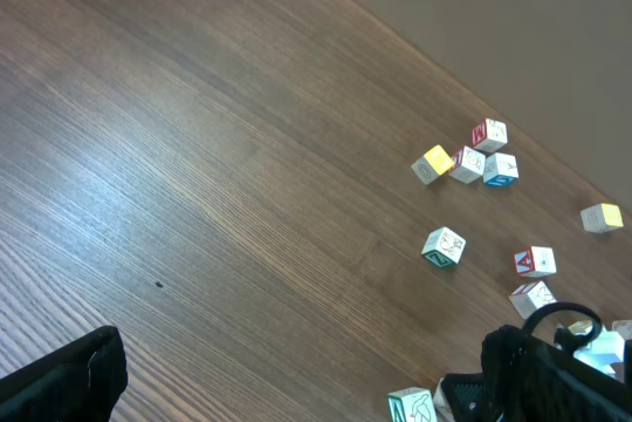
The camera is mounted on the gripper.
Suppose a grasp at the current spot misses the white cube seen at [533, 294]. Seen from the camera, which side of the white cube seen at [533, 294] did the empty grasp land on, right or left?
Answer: Left
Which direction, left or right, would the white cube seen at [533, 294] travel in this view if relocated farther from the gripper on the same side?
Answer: Right
